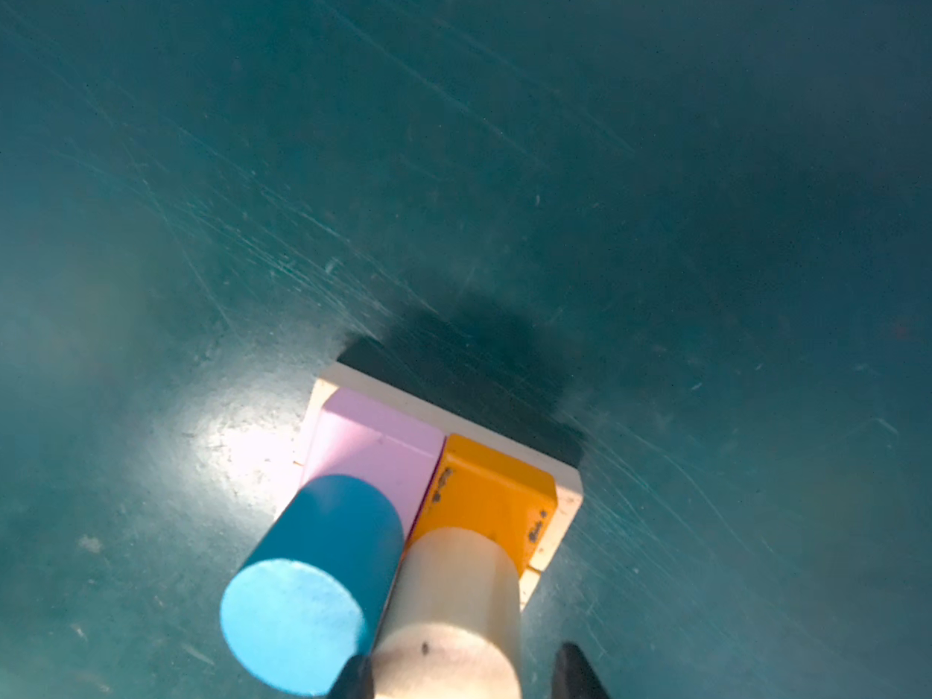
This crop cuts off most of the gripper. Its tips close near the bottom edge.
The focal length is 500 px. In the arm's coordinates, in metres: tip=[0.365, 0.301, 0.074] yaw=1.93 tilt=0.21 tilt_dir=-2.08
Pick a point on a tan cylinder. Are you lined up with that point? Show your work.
Tan cylinder: at (448, 639)
Spot straight below the gripper: (444, 677)
Offset right in the image ≈ 0.000 m
Offset up in the image ≈ 0.009 m
Image right, in the arm's axes = (cos(yaw), sin(yaw)) = (cos(1.93), sin(1.93)) = (-0.352, 0.936)
Image up, in the arm's axes = (-sin(yaw), cos(yaw)) = (-0.936, -0.352)
Move = offset right × image right + offset up × image up = 0.000 × (-0.352, 0.936) + 0.009 × (-0.936, -0.352) = (-0.008, -0.003) m
New position = tip + move = (0.365, 0.301) + (-0.008, -0.003) = (0.357, 0.298) m
Distance to move = √((-0.008)² + (-0.003)²) = 0.009 m
Lined up (within 0.02 m)? 0.009 < 0.02, so yes
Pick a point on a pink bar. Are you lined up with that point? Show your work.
Pink bar: at (379, 438)
Spot straight below the gripper: (444, 677)
Offset right in the image ≈ -0.019 m
Offset up in the image ≈ 0.033 m
Image right, in the arm's axes = (cos(yaw), sin(yaw)) = (cos(1.93), sin(1.93)) = (-0.352, 0.936)
Image up, in the arm's axes = (-sin(yaw), cos(yaw)) = (-0.936, -0.352)
Move = offset right × image right + offset up × image up = -0.019 × (-0.352, 0.936) + 0.033 × (-0.936, -0.352) = (-0.024, -0.029) m
New position = tip + move = (0.365, 0.301) + (-0.024, -0.029) = (0.341, 0.272) m
Distance to move = √((-0.024)² + (-0.029)²) = 0.038 m
Lined up (within 0.02 m)? 0.038 ≥ 0.02, so no
